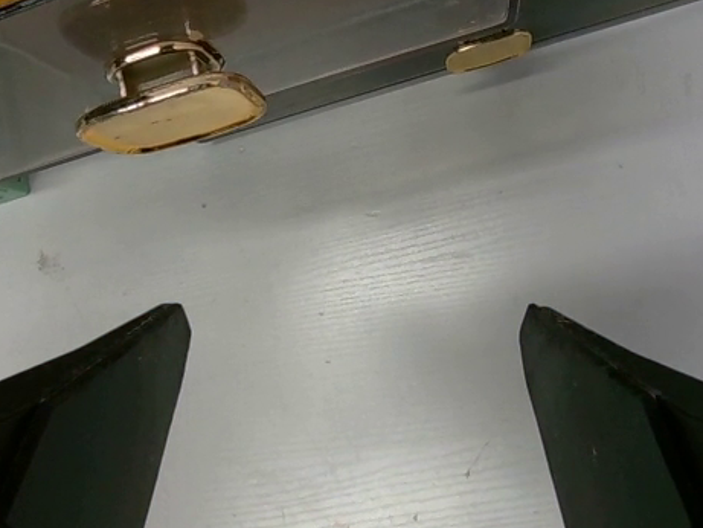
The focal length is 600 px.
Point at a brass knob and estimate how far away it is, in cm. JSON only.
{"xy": [177, 99], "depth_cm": 11.9}
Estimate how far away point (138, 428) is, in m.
0.117
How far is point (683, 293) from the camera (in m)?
0.288
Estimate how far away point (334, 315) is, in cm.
32.4
